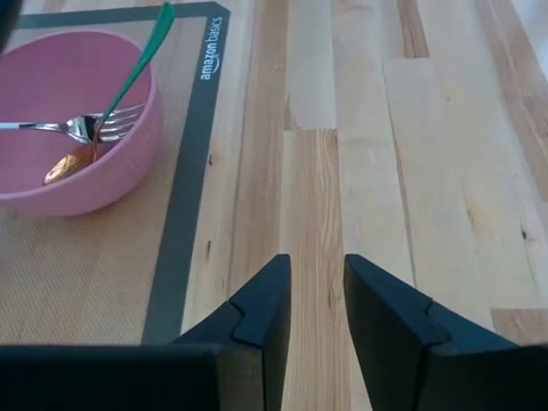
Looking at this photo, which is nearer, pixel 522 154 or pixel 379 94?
pixel 522 154

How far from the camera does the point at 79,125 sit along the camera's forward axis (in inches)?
11.49

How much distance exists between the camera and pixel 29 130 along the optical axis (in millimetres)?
304

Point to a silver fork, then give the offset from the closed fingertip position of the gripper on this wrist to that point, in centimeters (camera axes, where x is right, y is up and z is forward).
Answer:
(32, 126), offset (-19.3, 7.9, 16.9)

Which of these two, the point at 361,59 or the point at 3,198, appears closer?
the point at 3,198

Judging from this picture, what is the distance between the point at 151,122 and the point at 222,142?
76mm

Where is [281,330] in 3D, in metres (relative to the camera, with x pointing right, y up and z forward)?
(0.002, -0.026, 0.077)

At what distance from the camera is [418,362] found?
59 millimetres

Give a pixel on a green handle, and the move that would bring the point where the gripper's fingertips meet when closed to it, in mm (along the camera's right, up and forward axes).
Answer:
(140, 63), offset (-106, 119, 152)

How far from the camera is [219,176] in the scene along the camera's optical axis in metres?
0.30

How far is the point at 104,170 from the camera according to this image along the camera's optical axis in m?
0.23

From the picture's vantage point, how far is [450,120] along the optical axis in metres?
0.30

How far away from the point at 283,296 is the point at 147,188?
245 mm

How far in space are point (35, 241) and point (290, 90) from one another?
0.24 m

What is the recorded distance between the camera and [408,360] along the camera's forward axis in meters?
0.06

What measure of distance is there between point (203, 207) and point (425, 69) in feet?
0.76

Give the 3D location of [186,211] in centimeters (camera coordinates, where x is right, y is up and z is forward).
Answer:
(-6.6, -0.5, 28.5)

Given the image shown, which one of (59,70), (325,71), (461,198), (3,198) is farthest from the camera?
(325,71)

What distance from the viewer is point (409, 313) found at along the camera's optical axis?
68mm
